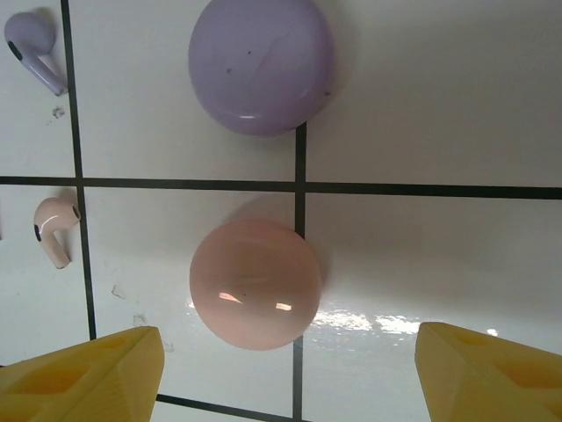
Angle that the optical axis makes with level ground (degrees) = 74
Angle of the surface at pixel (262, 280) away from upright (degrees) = 79
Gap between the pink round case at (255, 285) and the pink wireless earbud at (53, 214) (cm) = 6.3
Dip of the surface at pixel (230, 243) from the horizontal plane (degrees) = 35
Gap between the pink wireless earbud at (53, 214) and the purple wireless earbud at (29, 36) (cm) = 4.3
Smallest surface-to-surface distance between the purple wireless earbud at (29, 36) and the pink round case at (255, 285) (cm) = 8.9
